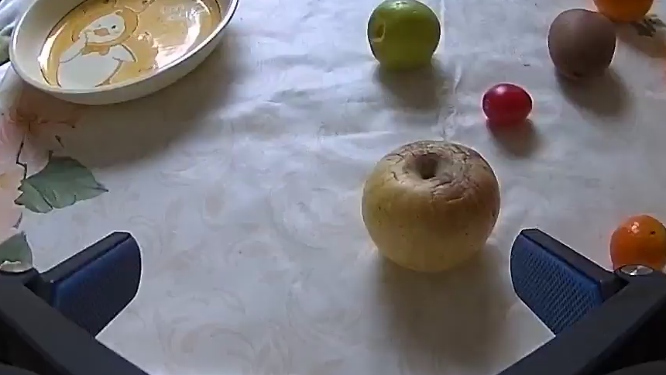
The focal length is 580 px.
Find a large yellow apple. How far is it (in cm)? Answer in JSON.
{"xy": [430, 206], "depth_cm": 26.7}
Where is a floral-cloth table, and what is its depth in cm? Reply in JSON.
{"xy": [247, 153], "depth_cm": 37.1}
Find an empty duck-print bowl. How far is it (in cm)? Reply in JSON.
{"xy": [131, 32], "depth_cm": 46.2}
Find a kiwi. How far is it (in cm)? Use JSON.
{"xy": [580, 43], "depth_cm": 38.2}
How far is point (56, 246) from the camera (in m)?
0.325
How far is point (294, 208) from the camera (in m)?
0.339
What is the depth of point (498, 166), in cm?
35.1
